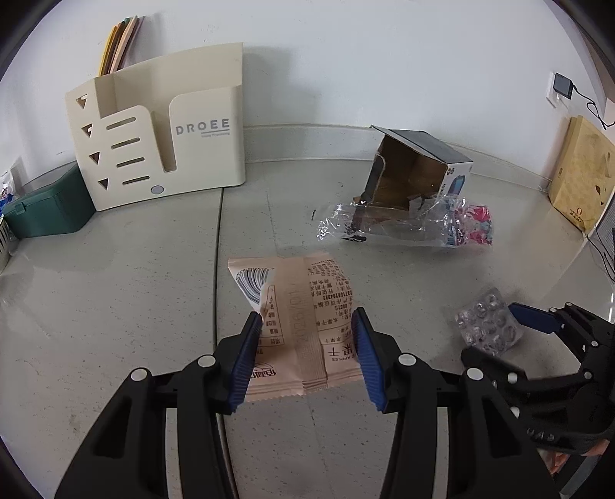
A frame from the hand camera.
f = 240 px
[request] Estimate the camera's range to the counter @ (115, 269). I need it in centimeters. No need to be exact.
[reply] 17 centimetres
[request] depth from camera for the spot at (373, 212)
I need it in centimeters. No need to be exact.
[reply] 19 centimetres
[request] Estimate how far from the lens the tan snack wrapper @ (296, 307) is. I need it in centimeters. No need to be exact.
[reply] 11 centimetres
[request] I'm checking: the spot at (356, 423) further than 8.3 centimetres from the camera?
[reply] yes
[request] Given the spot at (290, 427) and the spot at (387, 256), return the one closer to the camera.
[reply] the spot at (290, 427)
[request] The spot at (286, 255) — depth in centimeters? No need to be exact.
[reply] 19 centimetres
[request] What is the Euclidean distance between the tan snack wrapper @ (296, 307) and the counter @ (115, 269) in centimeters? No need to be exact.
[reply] 18 centimetres
